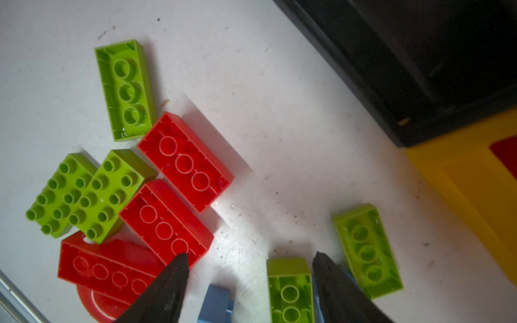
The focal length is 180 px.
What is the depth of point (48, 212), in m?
0.152
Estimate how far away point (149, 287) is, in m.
0.071
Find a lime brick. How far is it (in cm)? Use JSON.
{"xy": [49, 211], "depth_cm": 15.2}
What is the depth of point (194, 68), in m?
0.142
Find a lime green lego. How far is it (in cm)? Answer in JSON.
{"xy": [121, 57], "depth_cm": 13.7}
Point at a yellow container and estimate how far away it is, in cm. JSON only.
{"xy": [456, 162], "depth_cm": 9.8}
